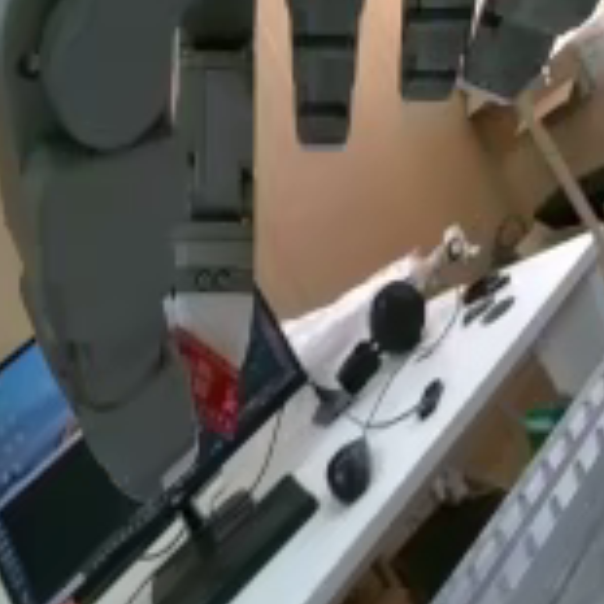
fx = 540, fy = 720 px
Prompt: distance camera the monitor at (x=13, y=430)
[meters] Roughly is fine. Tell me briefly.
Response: Estimated at 0.9 m.

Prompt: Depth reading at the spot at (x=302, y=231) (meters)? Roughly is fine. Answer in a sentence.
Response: The spot at (x=302, y=231) sits about 2.8 m away.

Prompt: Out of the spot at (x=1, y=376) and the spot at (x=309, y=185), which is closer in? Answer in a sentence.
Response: The spot at (x=1, y=376) is closer.

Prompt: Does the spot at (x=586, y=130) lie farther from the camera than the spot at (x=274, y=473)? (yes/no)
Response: Yes.

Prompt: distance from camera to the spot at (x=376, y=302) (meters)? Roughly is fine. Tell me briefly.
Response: 1.1 m, roughly.

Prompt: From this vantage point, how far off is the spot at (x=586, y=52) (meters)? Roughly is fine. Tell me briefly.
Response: Close to 2.8 m.

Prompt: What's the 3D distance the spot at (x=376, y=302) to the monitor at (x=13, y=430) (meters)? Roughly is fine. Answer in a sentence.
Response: They're about 0.7 m apart.

